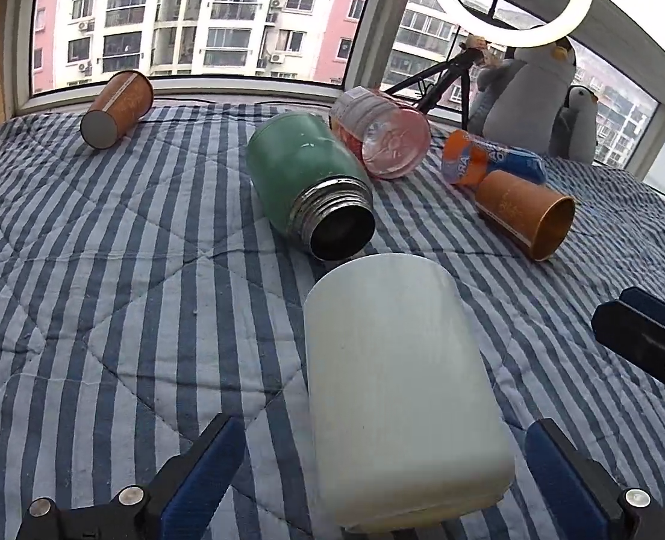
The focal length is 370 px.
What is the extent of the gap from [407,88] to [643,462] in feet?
2.199

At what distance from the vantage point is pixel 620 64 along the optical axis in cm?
59.7

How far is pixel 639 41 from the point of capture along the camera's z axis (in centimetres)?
53.5

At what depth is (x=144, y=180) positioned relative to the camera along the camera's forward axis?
0.303 m

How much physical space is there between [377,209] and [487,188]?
11.4 cm

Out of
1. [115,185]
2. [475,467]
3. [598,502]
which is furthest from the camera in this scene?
[115,185]

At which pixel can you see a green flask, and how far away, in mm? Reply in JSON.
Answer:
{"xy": [312, 185], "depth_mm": 225}

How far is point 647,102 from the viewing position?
0.711m

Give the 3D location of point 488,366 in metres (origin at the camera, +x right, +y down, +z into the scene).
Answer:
(0.094, 0.058, 0.205)

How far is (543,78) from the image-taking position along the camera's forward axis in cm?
54.9

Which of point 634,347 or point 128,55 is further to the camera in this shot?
point 128,55

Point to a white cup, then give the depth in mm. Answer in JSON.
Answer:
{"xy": [402, 389], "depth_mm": 104}

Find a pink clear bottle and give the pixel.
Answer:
(384, 133)

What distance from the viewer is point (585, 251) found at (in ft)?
1.193

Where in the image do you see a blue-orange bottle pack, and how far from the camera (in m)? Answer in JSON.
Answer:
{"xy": [490, 158], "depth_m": 0.374}

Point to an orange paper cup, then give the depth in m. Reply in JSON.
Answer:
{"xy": [529, 212], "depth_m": 0.294}

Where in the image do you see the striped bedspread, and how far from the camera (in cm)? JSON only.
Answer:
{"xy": [83, 293], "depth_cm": 19.2}

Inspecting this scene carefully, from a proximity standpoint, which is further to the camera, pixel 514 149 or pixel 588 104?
pixel 588 104

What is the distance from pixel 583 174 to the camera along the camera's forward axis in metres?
0.606

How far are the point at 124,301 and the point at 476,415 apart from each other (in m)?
0.195

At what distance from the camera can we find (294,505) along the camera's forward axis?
0.423 feet

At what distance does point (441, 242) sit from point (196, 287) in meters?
0.198

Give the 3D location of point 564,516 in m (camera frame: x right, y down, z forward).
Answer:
(0.057, 0.062, 0.064)
